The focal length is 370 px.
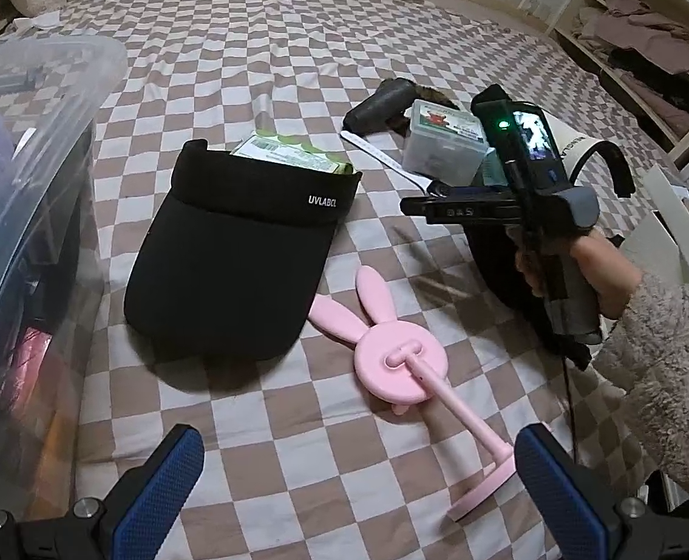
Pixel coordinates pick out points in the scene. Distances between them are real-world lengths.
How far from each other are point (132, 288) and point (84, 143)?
124 mm

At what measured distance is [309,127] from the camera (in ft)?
1.494

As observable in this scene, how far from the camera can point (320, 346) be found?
297 millimetres

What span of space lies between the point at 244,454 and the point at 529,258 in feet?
0.943

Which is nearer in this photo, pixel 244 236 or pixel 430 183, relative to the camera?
pixel 244 236

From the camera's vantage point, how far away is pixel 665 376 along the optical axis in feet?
0.641

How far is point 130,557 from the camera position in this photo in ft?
0.186

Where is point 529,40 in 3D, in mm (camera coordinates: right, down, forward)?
(678, -932, 1073)

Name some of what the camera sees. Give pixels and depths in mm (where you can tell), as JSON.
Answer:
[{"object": "flat black visor cap", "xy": [232, 263], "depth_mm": 258}, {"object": "checkered bedspread", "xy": [299, 488], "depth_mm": 229}, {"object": "smooth pink rabbit-shaped stand", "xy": [399, 358], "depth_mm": 278}, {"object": "clear round-rimmed plastic container", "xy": [14, 245]}]

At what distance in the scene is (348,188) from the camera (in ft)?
1.045

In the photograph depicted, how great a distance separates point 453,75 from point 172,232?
0.675 metres

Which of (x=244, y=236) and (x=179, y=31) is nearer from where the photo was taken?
(x=244, y=236)

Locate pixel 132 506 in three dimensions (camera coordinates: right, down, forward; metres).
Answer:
(-0.051, 0.052, 0.065)

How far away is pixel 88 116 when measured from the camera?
141mm

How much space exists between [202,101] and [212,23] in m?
0.315

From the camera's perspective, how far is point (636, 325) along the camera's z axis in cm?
22.1

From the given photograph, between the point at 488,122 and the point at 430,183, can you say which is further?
the point at 430,183

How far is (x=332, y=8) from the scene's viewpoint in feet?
2.482
